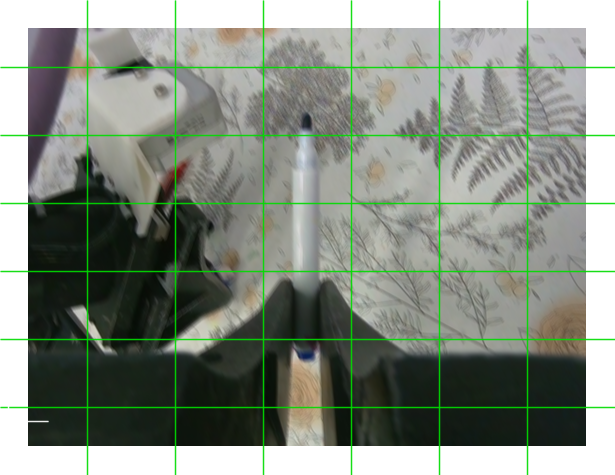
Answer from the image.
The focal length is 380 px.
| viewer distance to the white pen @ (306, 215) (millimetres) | 128 |
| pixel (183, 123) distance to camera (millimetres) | 163 |
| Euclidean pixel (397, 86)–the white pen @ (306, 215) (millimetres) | 176 |
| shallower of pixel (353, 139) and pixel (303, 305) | pixel (303, 305) |
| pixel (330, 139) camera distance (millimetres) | 280 |
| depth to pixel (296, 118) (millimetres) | 298 |
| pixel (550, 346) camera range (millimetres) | 194 |
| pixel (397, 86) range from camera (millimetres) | 261 |
